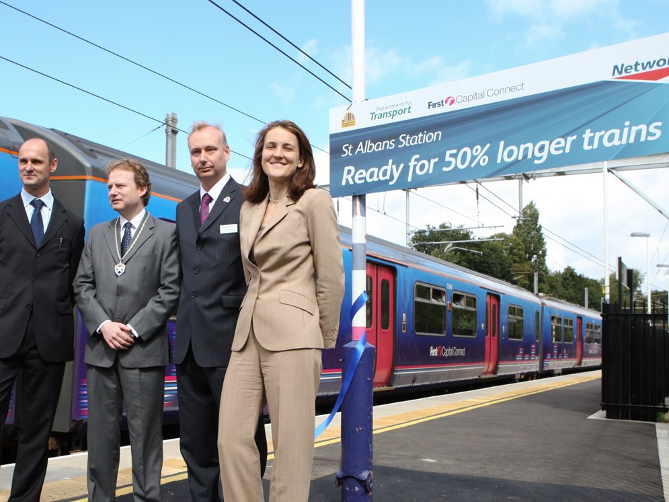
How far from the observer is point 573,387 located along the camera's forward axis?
16.5 meters

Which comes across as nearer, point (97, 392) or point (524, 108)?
point (97, 392)

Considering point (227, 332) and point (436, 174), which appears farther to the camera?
point (436, 174)

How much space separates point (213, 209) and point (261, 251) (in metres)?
0.55

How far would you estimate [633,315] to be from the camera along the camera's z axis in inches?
387

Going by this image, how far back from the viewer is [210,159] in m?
3.64

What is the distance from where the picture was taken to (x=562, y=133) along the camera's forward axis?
4.07m

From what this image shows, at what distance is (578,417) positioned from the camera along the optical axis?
994 centimetres

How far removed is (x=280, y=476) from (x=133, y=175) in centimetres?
177

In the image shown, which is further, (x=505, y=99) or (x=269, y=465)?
(x=269, y=465)

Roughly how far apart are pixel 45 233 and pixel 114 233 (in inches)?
14.4

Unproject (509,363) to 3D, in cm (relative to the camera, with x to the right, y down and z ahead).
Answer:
(467, 299, 1835)

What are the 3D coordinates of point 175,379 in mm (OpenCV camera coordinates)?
(-1568, 1261, 6823)

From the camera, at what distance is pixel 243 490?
3.10m

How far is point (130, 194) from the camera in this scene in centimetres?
374

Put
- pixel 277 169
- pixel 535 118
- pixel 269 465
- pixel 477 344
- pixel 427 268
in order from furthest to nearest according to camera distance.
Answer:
1. pixel 477 344
2. pixel 427 268
3. pixel 269 465
4. pixel 535 118
5. pixel 277 169

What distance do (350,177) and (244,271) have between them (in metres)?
1.68

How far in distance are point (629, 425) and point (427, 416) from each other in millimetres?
2705

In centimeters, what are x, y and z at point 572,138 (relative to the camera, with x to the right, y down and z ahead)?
(140, -66, 403)

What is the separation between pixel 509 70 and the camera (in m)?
4.34

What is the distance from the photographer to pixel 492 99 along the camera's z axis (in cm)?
436

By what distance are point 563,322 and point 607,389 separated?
1568 cm

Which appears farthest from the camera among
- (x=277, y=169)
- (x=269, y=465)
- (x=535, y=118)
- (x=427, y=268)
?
(x=427, y=268)
